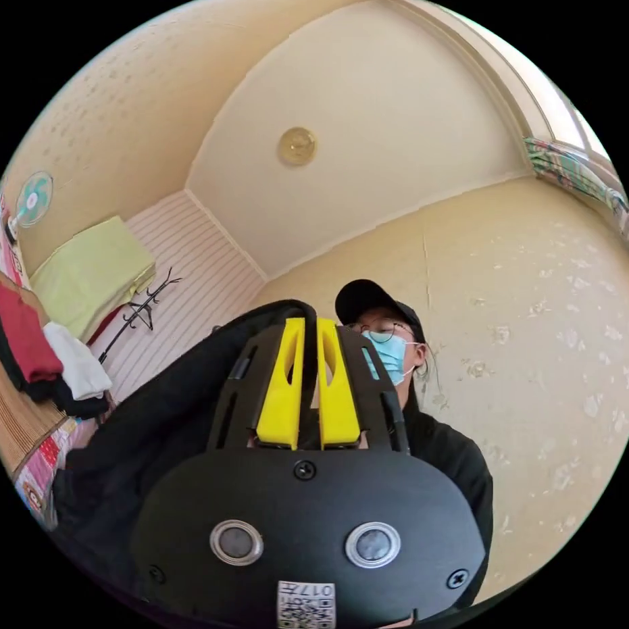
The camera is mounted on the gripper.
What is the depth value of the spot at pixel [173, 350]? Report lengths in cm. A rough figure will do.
Approximately 175 cm.
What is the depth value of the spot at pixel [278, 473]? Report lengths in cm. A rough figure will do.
Approximately 4 cm.
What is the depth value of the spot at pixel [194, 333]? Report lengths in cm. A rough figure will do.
Approximately 194 cm.
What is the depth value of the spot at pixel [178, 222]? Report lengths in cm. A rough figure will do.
Approximately 196 cm.
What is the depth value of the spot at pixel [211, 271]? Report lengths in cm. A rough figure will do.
Approximately 220 cm.
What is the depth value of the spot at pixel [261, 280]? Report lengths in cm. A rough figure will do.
Approximately 267 cm.
